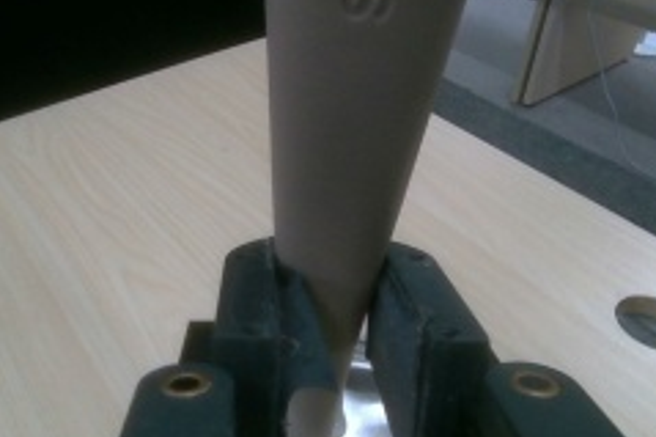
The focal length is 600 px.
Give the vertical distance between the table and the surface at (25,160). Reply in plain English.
It's 0 cm up.

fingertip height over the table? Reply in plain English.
I'd estimate 24 cm.

